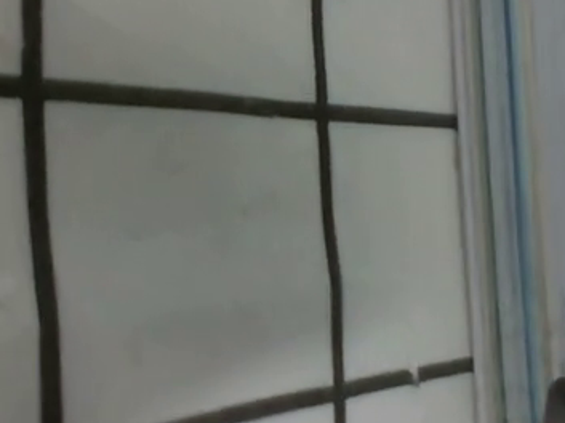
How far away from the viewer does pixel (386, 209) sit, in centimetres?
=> 34.9 centimetres
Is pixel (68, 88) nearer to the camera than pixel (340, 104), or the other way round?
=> Pixel (68, 88)
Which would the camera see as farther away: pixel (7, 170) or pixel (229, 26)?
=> Pixel (229, 26)
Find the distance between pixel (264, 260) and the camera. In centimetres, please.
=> 31.2 centimetres
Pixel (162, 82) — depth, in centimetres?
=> 29.0 centimetres
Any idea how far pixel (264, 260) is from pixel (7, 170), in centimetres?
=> 9.3 centimetres
